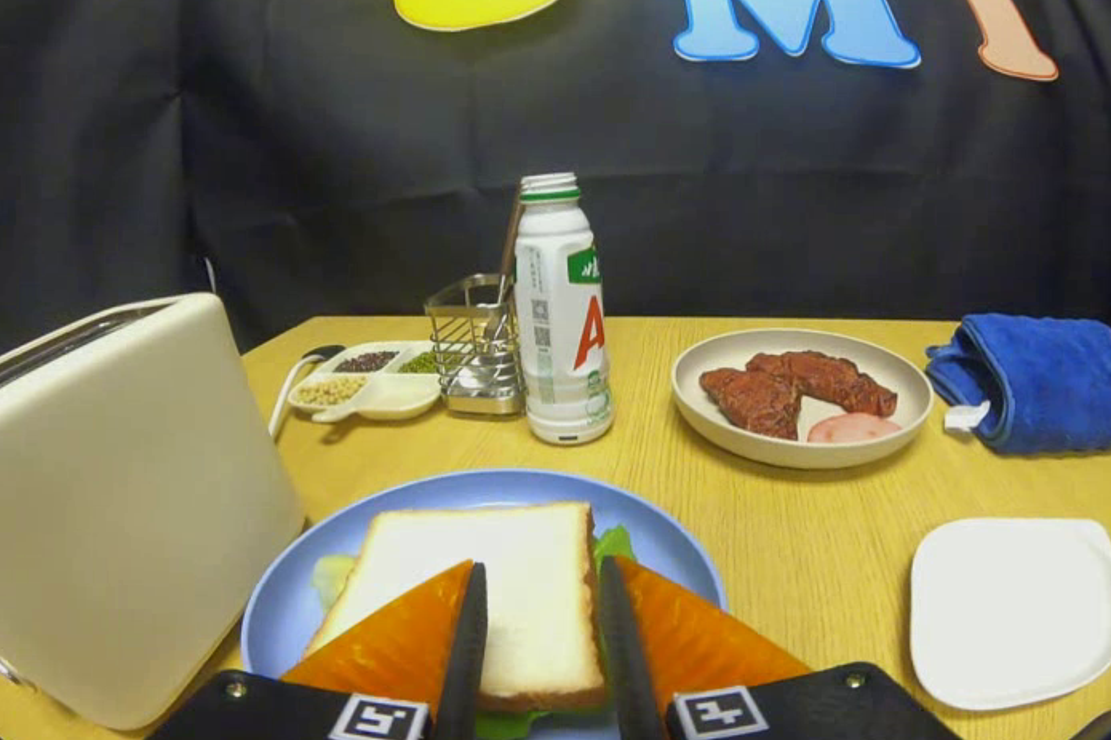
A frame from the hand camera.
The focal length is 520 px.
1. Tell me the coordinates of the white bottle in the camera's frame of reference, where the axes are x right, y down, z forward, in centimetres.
(1.1, -2.2, 31.9)
